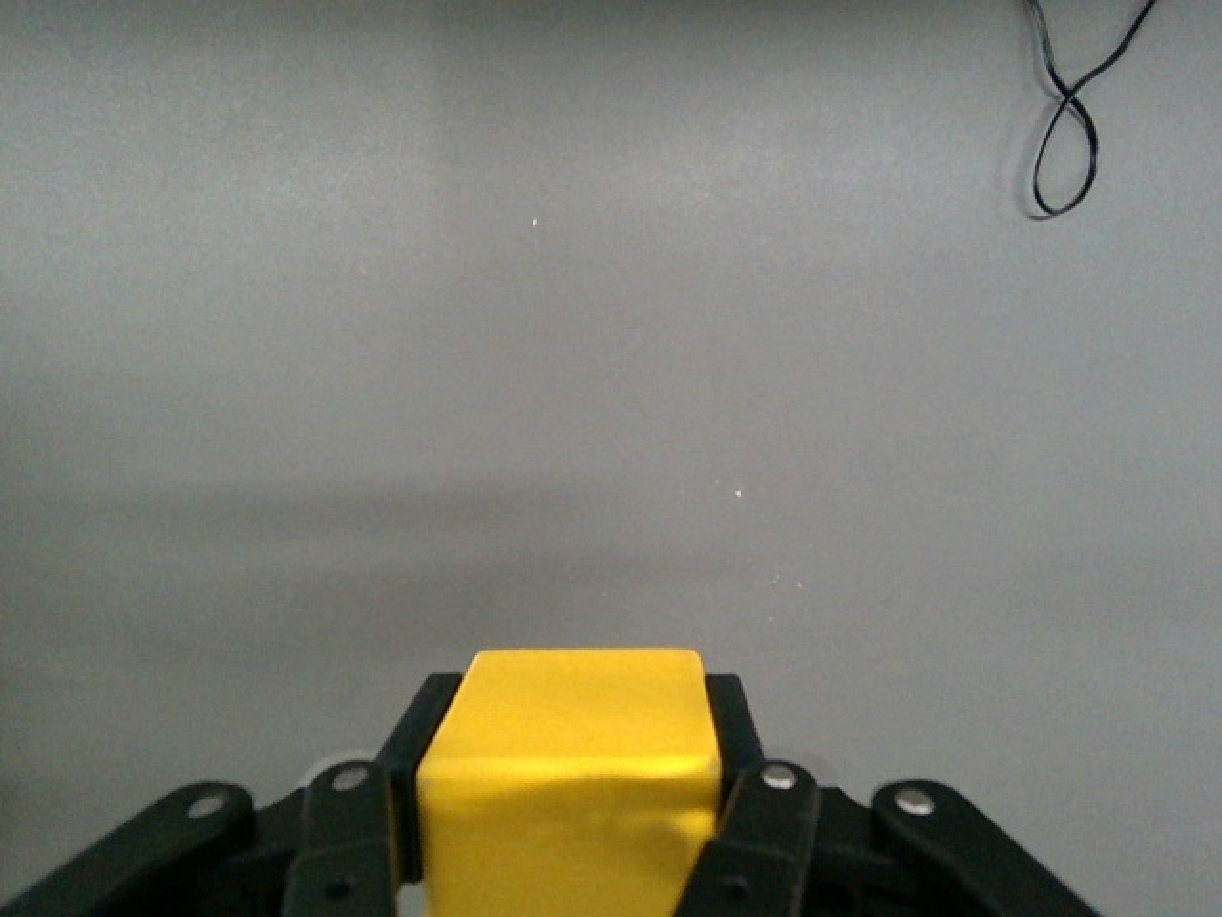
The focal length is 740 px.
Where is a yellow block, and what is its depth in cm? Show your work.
Location: (569, 772)
Edges: (419, 783), (718, 783)
Size in the image = 718 - 419 = 299 px
Physical size ≈ 4.6 cm
Depth = focal length · physical size / size in the image = 740 · 4.6 / 299 = 11.4 cm
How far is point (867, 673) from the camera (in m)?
0.57
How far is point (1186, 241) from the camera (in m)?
0.49
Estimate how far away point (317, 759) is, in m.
0.59
